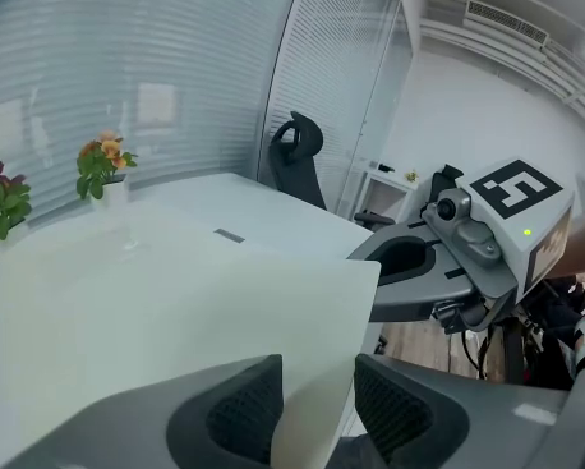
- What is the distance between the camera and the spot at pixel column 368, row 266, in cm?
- ~12.3cm
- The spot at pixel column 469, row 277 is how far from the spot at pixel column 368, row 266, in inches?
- ~2.7in
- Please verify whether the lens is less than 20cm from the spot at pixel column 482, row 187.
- yes
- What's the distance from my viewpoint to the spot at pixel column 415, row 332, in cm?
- ~107.2cm
